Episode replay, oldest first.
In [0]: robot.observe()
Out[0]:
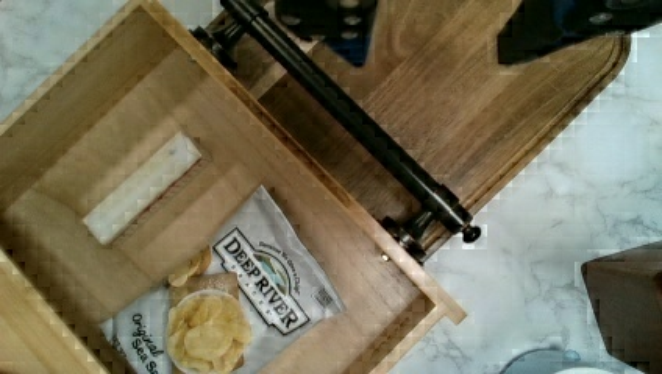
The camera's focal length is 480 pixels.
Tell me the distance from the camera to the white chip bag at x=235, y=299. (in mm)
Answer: 405 mm
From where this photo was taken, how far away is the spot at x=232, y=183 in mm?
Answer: 451 mm
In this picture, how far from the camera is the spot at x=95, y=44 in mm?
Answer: 398 mm
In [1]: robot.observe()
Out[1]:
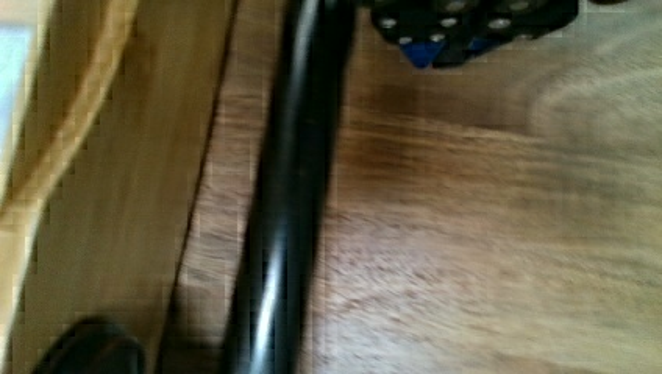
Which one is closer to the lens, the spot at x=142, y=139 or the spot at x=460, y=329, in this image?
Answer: the spot at x=142, y=139
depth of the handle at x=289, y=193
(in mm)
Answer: 132 mm
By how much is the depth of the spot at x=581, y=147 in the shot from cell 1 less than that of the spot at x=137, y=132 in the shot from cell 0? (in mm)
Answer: 265 mm
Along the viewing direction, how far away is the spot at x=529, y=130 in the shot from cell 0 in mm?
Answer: 451 mm
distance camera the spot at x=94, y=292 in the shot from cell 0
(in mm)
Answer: 452 mm
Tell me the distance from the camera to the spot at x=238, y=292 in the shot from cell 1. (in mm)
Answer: 131 mm
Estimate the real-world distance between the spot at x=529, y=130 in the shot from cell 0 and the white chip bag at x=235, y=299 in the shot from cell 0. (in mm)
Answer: 307 mm
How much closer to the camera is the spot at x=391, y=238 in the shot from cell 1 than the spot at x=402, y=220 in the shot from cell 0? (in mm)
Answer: 253 mm
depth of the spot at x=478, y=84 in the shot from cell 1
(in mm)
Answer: 207 mm
